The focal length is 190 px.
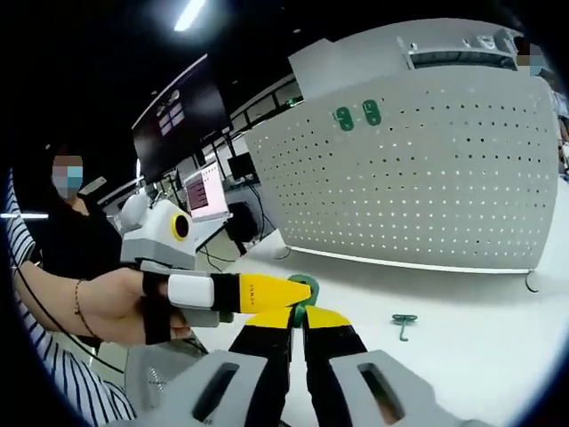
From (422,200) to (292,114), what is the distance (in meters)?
0.304

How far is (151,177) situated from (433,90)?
107.8 cm

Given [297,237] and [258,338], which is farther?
[297,237]

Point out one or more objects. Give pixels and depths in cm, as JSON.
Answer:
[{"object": "loose hook", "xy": [403, 322], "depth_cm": 23.7}]

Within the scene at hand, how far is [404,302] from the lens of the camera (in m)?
0.275

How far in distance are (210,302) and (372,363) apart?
97 mm

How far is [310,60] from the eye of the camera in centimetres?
216.4

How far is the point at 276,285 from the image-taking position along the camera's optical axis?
11.4 cm

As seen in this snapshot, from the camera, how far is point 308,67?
88.25 inches

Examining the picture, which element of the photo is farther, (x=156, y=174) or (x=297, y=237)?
(x=156, y=174)

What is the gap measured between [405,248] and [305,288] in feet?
1.009

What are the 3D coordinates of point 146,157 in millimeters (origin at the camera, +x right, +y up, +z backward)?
(-739, 302, -674)

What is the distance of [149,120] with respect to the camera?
0.587m

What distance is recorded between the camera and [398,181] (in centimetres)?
28.6

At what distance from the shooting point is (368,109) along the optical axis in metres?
0.255

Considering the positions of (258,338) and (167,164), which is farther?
(167,164)

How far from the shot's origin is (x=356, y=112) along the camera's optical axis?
270 mm

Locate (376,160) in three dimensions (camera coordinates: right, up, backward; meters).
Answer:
(0.140, 0.100, -0.295)
